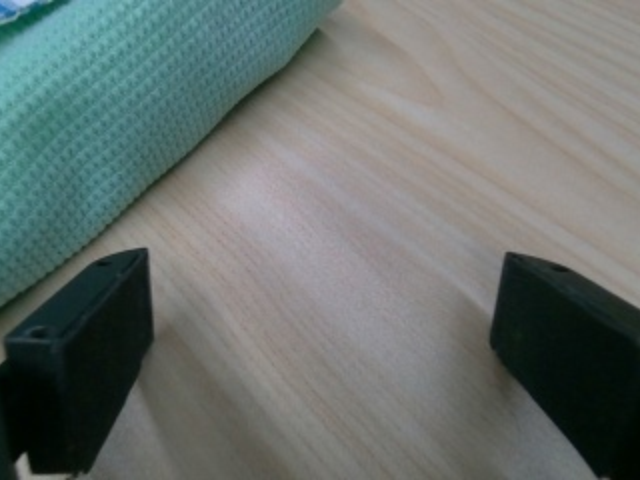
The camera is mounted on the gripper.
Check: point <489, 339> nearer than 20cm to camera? yes
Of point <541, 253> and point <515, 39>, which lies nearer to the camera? point <541, 253>
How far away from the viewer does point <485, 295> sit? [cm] 11cm
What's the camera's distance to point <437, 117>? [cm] 14cm
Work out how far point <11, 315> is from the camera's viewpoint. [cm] 10cm
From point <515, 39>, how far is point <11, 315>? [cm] 18cm
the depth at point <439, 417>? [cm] 10cm
